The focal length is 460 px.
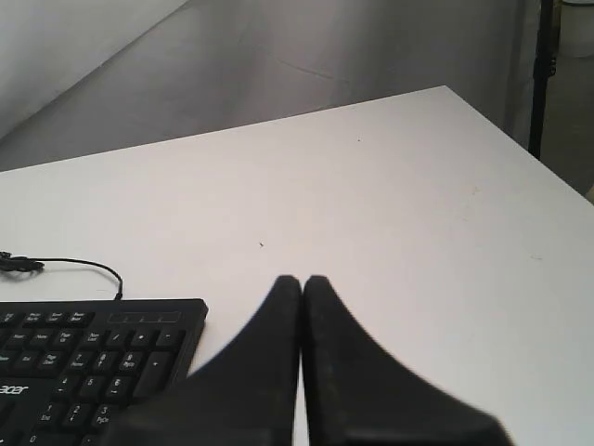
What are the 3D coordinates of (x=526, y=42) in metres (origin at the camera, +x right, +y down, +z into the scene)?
(0.476, -0.335, 0.953)

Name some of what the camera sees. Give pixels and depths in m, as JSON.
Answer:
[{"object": "keyboard", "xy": [94, 357], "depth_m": 0.329}, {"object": "dark stand leg", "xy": [540, 75], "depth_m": 0.877}]

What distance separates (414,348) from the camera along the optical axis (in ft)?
1.041

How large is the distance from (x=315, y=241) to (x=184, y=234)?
0.139 metres

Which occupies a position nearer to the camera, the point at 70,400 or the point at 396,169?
the point at 70,400

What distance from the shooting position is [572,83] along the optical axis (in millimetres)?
2203

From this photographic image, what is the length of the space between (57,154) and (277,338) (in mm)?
961

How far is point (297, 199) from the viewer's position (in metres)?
0.495

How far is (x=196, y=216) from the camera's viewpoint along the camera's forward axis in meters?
0.496

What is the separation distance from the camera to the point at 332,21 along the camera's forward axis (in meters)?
0.874

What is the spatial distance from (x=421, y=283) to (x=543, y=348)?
9.4cm

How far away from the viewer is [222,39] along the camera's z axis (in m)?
0.861

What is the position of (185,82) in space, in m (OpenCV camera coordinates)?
(-0.216, -0.238, 0.892)

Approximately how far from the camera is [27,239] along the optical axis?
50.9 centimetres

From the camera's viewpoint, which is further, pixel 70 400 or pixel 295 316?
pixel 70 400

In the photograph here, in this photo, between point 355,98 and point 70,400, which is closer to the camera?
point 70,400

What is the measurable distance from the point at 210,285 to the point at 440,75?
29.71 inches

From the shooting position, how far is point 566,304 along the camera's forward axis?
0.329m
